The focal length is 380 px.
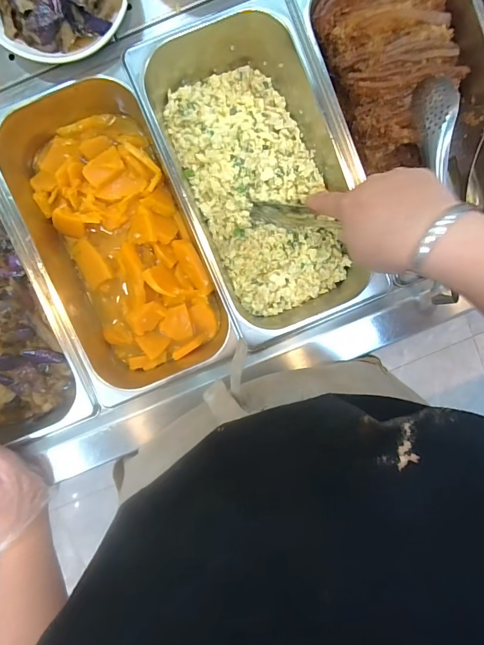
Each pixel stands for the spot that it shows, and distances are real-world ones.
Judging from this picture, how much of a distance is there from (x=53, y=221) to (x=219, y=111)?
0.226 meters

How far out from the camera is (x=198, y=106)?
42.9 centimetres

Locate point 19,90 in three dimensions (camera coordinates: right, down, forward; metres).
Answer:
(-0.225, -0.236, 0.380)

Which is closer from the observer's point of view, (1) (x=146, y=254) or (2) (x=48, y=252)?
(2) (x=48, y=252)

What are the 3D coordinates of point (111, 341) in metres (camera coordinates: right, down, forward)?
(-0.156, 0.023, 0.447)

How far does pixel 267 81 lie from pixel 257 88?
0.055 ft

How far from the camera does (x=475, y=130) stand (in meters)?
0.412

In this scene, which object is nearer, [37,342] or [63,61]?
[63,61]

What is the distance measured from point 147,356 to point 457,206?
1.113ft

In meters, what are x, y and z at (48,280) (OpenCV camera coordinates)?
(-0.202, -0.045, 0.392)

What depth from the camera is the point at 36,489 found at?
0.378 metres

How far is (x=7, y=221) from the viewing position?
38.0 cm

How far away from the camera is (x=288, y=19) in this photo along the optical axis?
14.65 inches

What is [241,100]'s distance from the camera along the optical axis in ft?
1.421

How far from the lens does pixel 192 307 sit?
1.483 ft

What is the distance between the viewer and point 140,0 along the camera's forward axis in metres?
0.372

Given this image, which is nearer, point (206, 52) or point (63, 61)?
point (63, 61)

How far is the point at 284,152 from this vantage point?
0.430 metres

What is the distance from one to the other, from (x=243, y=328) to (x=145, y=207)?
17.7 centimetres

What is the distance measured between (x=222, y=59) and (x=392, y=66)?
18.4 centimetres

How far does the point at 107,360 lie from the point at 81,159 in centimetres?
23.2
